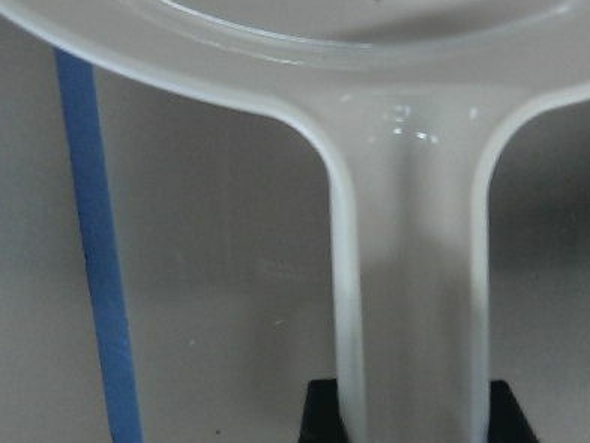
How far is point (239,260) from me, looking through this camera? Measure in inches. approx. 8.8 inches
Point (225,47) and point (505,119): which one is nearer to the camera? point (505,119)
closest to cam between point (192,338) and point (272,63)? point (272,63)
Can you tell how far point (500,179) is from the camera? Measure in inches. approx. 8.6 inches
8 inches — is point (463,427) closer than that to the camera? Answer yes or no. yes
